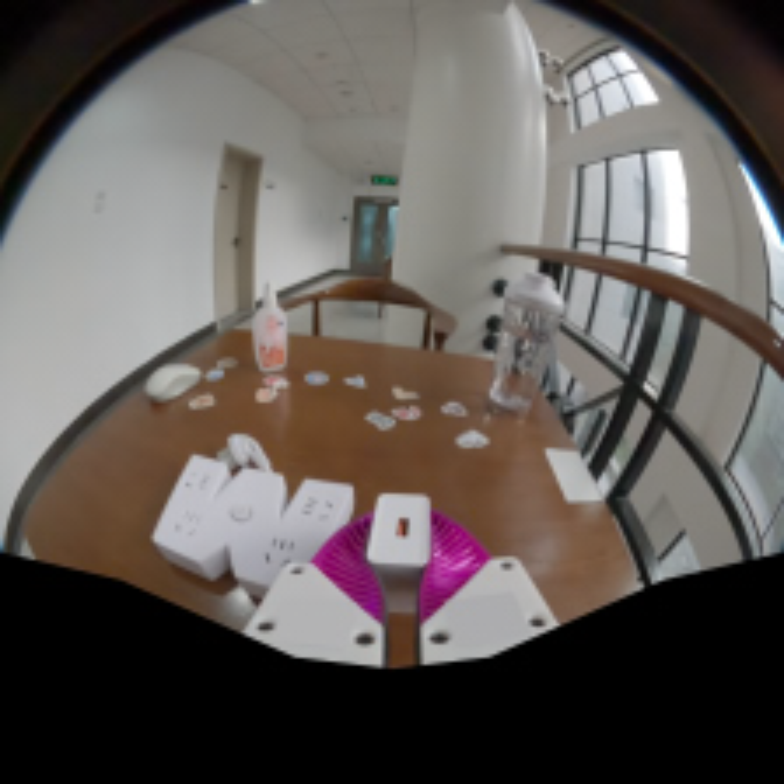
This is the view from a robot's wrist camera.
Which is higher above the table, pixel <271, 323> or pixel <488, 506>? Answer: pixel <271, 323>
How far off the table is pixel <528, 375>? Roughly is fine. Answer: 7 cm
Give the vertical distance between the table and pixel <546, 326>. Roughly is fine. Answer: 14 cm
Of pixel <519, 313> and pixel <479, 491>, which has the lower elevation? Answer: pixel <479, 491>
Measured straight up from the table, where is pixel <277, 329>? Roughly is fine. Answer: 8 cm
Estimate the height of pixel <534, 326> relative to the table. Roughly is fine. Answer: 14 cm
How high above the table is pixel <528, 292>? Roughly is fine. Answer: 18 cm
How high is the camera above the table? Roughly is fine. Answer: 22 cm
